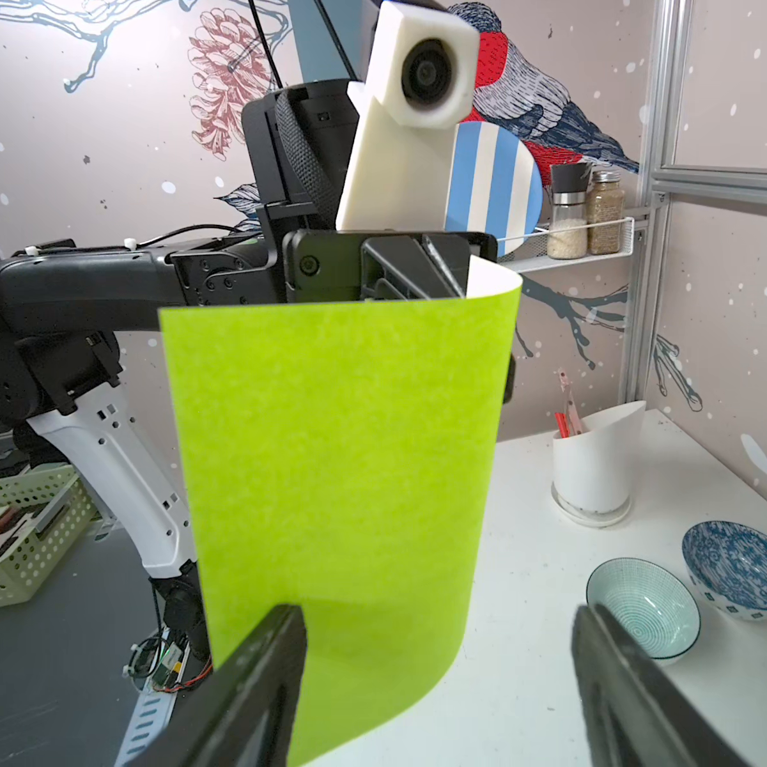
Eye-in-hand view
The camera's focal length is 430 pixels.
If the white cup had to be moved to sit on the centre marker, should it go left or right?
Answer:
Left
With 12 o'clock as straight ahead, which is closer to the direction of the white cup for a viewer in front of the camera looking back at it: 9 o'clock or 3 o'clock?
Answer:
9 o'clock
